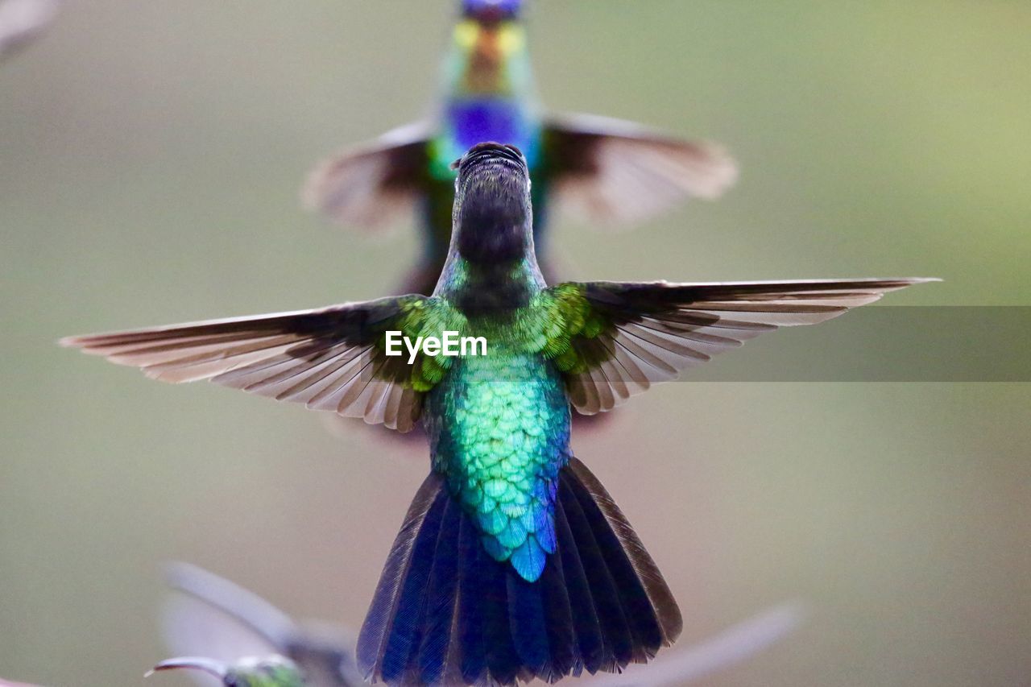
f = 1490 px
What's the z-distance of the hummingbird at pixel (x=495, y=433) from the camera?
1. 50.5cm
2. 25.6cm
2
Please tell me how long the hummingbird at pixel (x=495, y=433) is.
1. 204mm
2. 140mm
2
